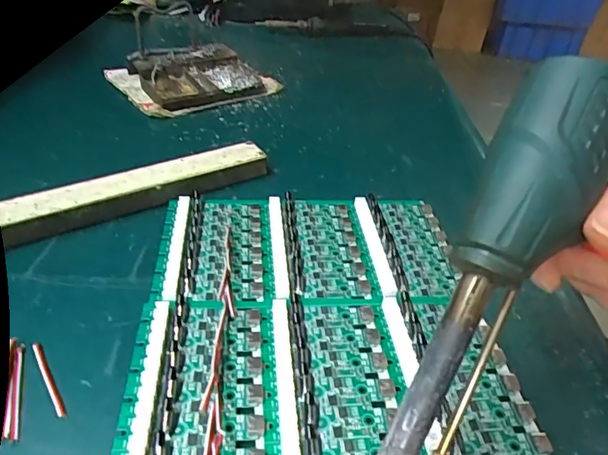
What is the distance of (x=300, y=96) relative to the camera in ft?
1.70

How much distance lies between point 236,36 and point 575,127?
54.7 cm

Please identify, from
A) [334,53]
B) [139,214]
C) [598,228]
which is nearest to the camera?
[598,228]

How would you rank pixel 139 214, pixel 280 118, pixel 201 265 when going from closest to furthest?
pixel 201 265, pixel 139 214, pixel 280 118

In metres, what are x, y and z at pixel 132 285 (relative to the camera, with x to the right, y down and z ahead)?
(-0.100, 0.034, 0.286)

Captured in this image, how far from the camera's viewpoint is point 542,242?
6.79 inches

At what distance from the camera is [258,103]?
19.30 inches

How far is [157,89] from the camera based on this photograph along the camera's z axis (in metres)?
0.47

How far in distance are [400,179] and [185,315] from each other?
0.21 metres

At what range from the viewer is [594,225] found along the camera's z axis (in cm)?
16.7

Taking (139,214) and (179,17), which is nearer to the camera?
(139,214)

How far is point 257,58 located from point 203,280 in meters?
0.36

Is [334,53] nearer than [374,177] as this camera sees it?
No

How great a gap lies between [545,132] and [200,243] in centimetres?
21.1

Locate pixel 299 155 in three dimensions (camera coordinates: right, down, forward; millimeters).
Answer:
(-4, -63, 423)

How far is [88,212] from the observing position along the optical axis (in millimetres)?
317

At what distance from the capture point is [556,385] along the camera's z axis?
0.817ft

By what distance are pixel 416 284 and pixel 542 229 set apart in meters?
0.13

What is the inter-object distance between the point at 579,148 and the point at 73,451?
232mm

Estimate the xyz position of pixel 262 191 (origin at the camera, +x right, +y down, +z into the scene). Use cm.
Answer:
(-3.1, -2.7, 36.9)

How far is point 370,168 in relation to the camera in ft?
1.33

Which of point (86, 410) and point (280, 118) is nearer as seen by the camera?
point (86, 410)

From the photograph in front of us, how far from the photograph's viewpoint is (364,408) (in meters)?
0.23
